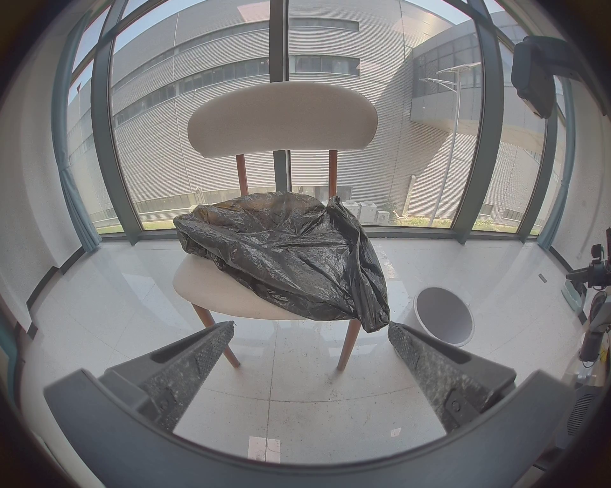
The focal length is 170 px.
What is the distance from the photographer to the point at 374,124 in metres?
0.32

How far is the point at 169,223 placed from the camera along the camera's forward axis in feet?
3.54

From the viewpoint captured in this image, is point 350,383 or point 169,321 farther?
point 169,321

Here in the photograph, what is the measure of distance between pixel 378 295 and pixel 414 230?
123.4 cm

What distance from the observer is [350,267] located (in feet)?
0.81

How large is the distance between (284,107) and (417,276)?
1.04 meters

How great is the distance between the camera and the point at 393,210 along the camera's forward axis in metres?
1.10

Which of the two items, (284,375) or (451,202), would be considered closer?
(284,375)

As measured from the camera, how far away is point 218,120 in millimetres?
307

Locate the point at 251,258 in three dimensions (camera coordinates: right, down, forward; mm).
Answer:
(-69, 18, 211)

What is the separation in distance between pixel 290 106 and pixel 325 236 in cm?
30.7

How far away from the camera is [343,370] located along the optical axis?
19.06 inches

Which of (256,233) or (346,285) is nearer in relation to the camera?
(346,285)

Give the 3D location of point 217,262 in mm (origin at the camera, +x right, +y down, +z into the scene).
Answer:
(-142, 29, 250)

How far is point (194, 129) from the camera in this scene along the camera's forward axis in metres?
0.31

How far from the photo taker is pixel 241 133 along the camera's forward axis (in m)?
0.34

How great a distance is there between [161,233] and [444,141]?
7.324 ft

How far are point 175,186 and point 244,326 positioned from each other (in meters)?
1.02

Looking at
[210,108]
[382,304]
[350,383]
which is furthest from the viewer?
[350,383]

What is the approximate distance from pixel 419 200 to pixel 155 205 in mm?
1992

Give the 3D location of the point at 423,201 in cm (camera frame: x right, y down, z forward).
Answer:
(88.4, -32.3, 105.3)

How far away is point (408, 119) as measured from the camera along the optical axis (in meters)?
0.75

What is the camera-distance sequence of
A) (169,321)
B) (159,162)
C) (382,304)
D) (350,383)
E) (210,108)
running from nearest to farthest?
1. (382,304)
2. (210,108)
3. (350,383)
4. (169,321)
5. (159,162)
